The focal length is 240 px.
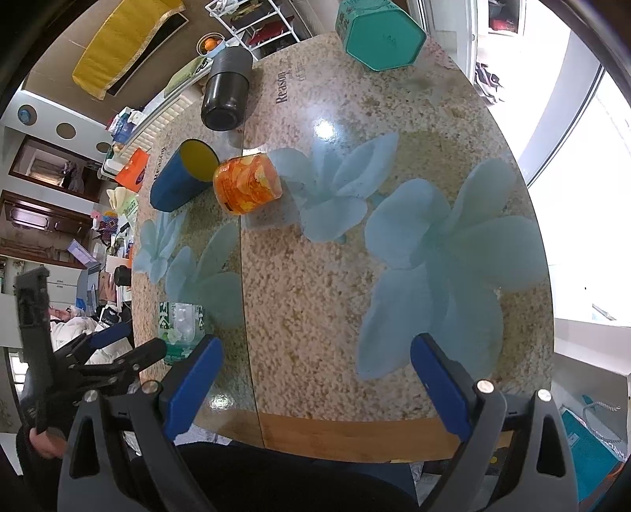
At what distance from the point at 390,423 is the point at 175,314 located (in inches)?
9.40

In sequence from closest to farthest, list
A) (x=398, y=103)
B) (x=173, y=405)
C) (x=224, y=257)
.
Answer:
(x=173, y=405) → (x=398, y=103) → (x=224, y=257)

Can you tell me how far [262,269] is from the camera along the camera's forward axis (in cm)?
26.1

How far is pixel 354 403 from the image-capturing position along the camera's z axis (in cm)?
20.5

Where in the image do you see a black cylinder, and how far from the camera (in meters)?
(226, 94), 0.262 meters

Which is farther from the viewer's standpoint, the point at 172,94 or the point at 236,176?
the point at 172,94

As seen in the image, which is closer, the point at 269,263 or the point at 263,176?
the point at 263,176

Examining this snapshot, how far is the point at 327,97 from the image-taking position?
0.259 meters

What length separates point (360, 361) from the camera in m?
0.209

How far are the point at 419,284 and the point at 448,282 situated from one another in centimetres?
2.6

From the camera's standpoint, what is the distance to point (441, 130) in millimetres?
201

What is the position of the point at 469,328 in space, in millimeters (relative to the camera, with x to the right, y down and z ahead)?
(131, 52, 175)

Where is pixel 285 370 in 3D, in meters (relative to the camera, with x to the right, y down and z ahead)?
(-0.034, 0.107, 0.236)

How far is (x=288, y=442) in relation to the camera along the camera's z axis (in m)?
0.225

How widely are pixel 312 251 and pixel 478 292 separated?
0.163 meters

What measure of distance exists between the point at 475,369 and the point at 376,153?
23.2cm

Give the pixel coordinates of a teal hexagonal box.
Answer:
[379,34]

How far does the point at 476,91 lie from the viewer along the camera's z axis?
0.607 feet

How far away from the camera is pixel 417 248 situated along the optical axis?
0.202 m

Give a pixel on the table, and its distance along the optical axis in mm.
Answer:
(315,295), 234 mm
